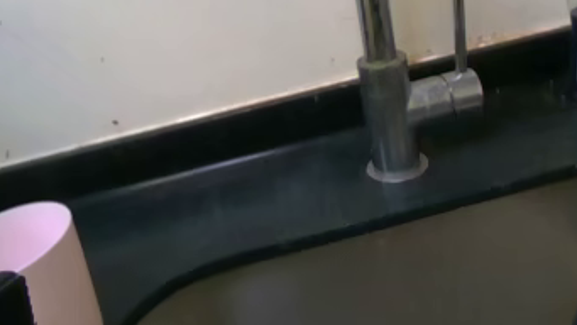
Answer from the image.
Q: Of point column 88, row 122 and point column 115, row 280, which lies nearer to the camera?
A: Point column 115, row 280.
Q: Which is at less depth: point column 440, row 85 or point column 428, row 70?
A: Point column 440, row 85.
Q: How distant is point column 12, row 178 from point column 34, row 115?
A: Approximately 6.0 cm.
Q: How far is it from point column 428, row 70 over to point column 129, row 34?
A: Approximately 26.9 cm.
